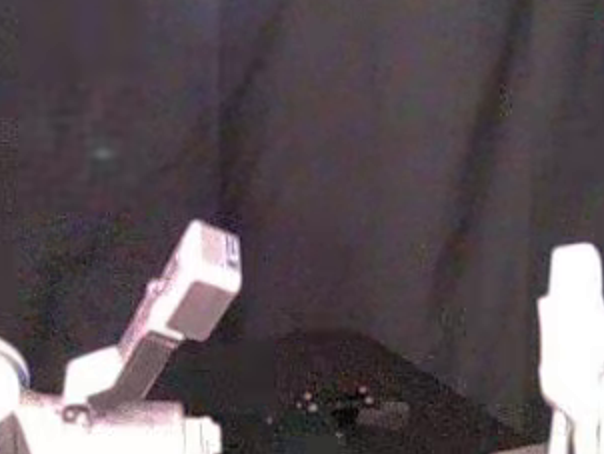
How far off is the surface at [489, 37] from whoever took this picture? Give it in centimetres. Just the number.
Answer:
90.0
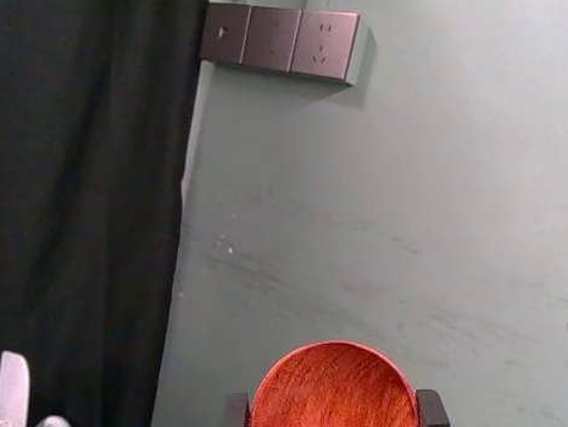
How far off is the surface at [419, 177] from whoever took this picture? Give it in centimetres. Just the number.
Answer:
63.3
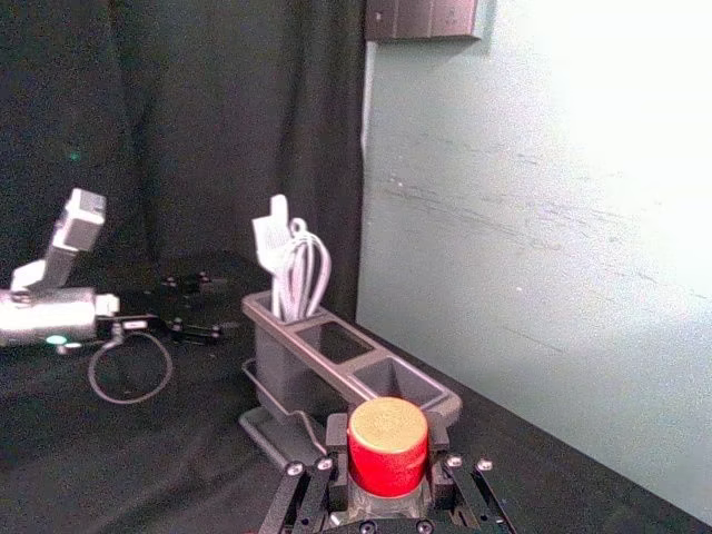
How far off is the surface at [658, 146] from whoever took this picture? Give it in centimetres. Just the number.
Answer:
62.9
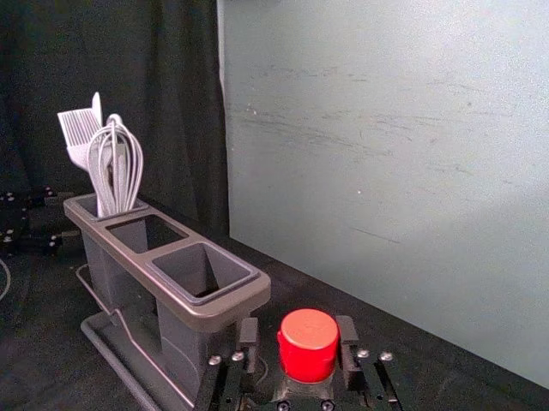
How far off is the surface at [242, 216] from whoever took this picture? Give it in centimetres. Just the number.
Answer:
102.8
